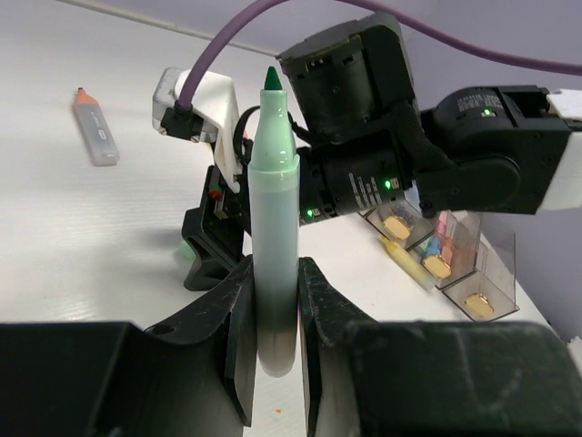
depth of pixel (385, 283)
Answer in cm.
46.9 cm
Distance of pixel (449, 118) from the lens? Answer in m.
0.215 m
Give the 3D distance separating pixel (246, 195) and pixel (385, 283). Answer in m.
0.291 m
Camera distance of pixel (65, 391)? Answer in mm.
31 mm
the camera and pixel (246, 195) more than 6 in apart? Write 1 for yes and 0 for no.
1
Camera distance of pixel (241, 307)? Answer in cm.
9.1 cm
